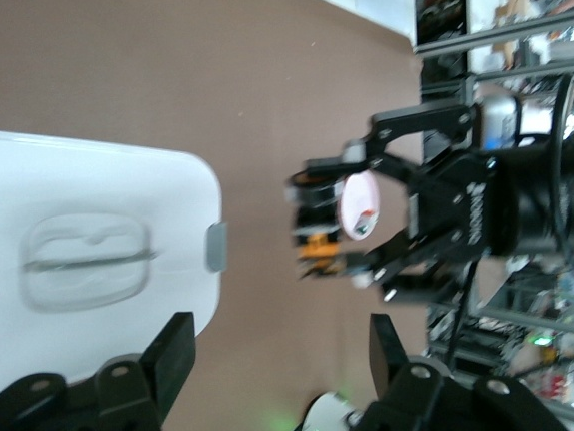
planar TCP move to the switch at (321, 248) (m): right 0.021; up 0.013
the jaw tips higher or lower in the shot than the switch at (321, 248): lower
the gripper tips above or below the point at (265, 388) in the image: above
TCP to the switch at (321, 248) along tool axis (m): 0.118
